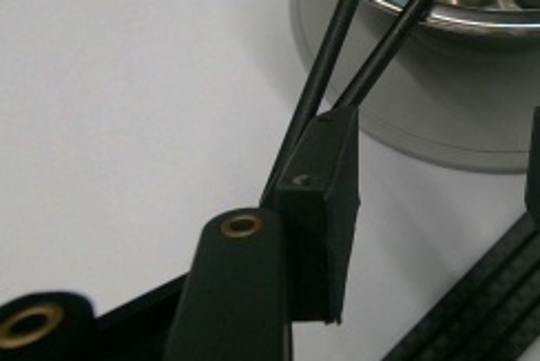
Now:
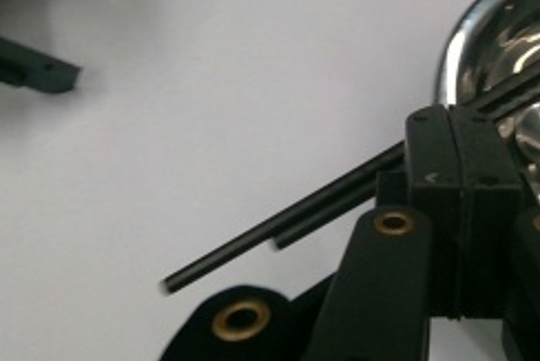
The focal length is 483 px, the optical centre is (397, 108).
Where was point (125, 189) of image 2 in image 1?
[2, 38]
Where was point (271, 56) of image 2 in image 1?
out of view
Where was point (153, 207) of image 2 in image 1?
[33, 50]
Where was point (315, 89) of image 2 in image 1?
out of view
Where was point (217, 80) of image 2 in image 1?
out of view
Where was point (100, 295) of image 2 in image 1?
out of view
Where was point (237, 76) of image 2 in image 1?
out of view
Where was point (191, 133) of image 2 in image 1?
out of view
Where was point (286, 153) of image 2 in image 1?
out of view
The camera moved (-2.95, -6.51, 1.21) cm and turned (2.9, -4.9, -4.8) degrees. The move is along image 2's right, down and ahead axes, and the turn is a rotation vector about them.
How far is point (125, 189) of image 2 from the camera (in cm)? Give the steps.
Same point in image 1: (2, 38)
Lens distortion: small
Corrected for the turn = (2, 38) rotated by (-2.9, 4.9, 4.8) degrees = (75, 37)
Parallax in y = 37 - 189 = -152 px
Pixels from centre = 37 - 108 = -71 px
Depth = (focal length × move down - pixels from centre × move ahead) / parallax = (483 × (-6.51) - (-71) × 1.21) / (-152) = (-3144.33 - (-85.91)) / (-152) = -3058.42 / (-152) = 20.1 cm
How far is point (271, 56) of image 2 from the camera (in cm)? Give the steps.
Same point in image 1: out of view, so can't triangulate
Depth ≈ 23.2 cm
